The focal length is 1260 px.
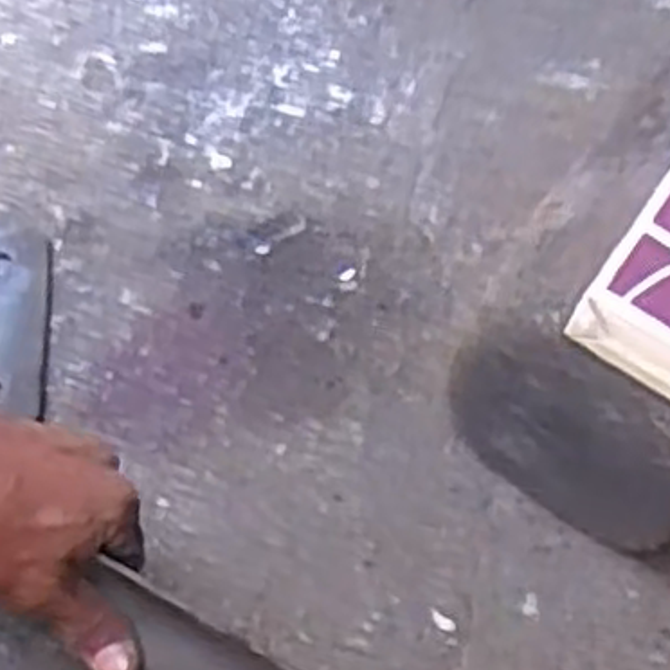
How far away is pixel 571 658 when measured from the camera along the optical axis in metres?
0.650

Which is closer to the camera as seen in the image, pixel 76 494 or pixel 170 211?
pixel 76 494

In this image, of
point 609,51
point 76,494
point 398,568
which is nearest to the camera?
point 76,494

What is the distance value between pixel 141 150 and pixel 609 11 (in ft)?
1.106

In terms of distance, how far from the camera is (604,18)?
2.824ft

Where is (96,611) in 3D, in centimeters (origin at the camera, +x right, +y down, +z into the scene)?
(-10.6, 12.3, 56.6)

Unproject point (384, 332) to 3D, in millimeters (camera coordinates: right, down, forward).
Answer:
(28, -2, 729)

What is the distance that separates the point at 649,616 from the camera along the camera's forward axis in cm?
66.4

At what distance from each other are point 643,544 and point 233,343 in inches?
9.87

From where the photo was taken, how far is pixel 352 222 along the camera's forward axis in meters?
0.761

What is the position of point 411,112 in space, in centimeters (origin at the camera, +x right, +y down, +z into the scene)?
(4.8, -14.2, 80.0)

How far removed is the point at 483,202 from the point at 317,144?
110 millimetres

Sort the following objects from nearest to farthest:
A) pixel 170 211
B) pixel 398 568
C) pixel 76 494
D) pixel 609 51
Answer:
pixel 76 494
pixel 398 568
pixel 170 211
pixel 609 51

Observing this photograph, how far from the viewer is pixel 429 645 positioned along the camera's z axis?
643 mm

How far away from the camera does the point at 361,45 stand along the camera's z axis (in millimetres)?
828

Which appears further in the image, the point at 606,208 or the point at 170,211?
the point at 170,211

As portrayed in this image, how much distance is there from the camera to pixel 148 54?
82.4 cm

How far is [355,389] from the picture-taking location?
27.93 inches

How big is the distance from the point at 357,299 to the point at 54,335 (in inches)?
6.93

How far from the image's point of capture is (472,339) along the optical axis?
1.994ft

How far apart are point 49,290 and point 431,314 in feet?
0.728

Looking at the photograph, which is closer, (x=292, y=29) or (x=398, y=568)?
(x=398, y=568)

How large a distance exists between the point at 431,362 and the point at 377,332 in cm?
3.6
